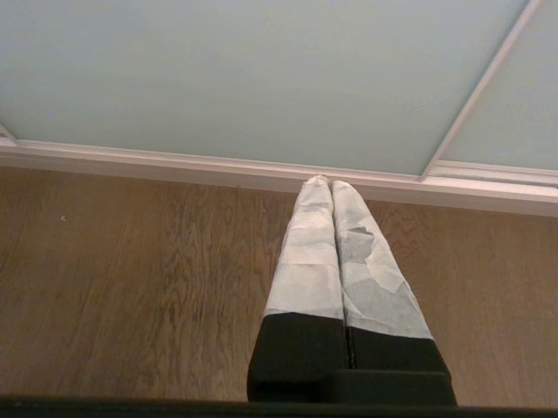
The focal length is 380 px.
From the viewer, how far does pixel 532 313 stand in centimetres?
67.7

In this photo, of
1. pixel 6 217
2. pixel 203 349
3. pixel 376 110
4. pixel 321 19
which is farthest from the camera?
pixel 6 217

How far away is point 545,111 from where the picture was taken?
0.54m

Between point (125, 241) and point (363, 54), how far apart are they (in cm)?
54.8

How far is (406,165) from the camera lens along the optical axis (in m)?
0.69

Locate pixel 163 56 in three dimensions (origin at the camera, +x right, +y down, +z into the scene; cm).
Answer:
(-15.8, -20.9, 51.7)

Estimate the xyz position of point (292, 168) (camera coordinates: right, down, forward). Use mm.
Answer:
(27, -78, 720)

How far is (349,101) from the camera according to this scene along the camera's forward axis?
55.1cm

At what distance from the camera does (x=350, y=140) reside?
0.64m

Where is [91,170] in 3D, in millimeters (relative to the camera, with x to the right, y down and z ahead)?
(-390, -79, 793)

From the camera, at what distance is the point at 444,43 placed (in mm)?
449

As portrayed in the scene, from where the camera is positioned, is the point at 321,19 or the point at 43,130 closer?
the point at 321,19

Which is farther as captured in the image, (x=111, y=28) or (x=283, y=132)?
(x=283, y=132)

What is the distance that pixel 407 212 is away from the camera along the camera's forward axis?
75.9 centimetres

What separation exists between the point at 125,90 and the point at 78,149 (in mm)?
235

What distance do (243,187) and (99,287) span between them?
0.33 meters

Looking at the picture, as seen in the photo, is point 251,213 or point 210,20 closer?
point 210,20

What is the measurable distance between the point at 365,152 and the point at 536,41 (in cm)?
29.6

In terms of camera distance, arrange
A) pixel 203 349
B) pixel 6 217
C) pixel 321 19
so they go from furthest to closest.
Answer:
pixel 6 217 → pixel 203 349 → pixel 321 19

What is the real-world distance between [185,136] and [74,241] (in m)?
0.30

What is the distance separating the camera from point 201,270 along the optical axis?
71.0 cm

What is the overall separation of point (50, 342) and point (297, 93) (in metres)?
0.59

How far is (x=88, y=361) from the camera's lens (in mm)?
641
